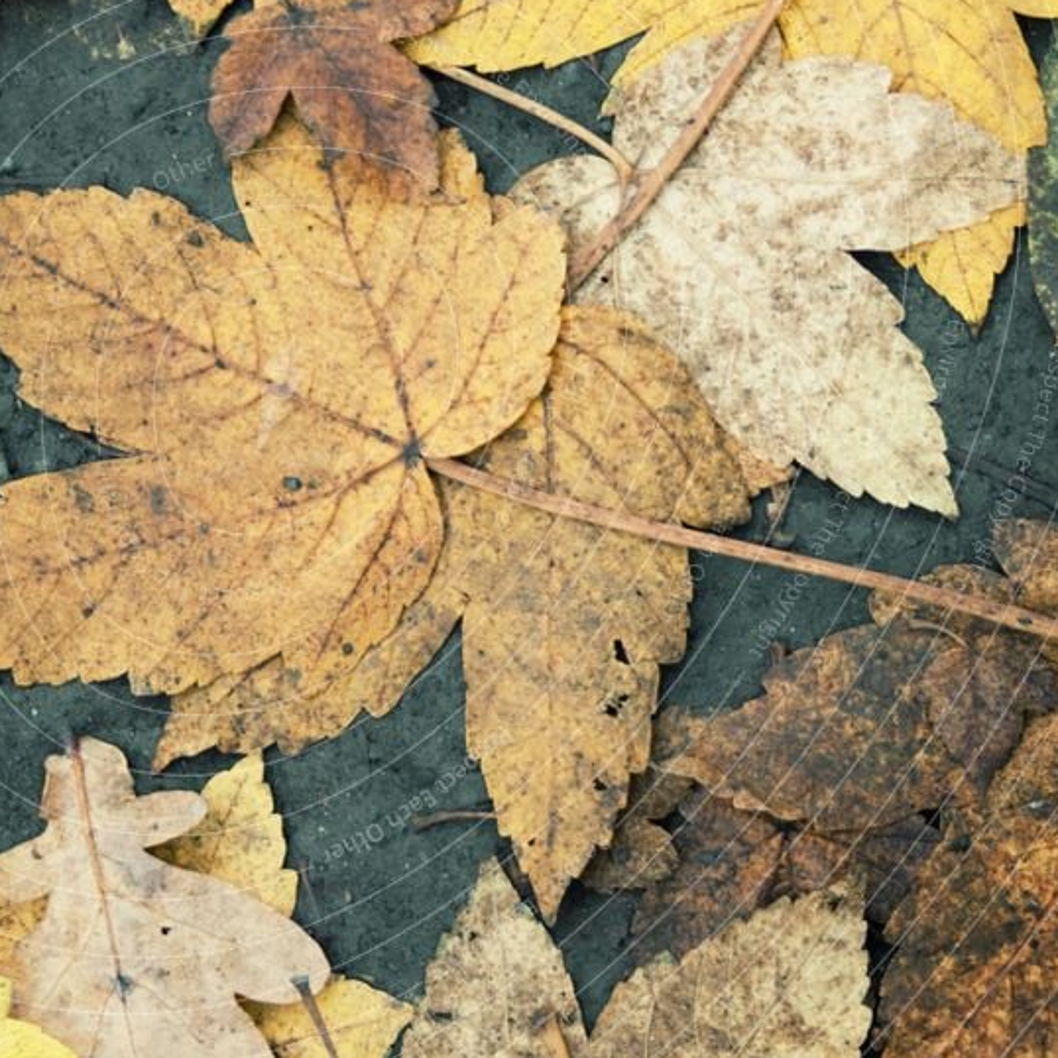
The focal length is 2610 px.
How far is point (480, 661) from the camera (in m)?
0.546
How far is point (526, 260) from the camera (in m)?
0.542
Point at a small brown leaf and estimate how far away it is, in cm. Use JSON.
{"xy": [335, 63], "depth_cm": 54.3}
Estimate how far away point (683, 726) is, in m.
0.554
